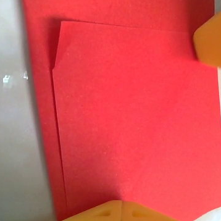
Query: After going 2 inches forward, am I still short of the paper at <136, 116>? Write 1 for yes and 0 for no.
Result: 0
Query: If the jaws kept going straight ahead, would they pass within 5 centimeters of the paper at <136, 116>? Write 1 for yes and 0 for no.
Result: 1
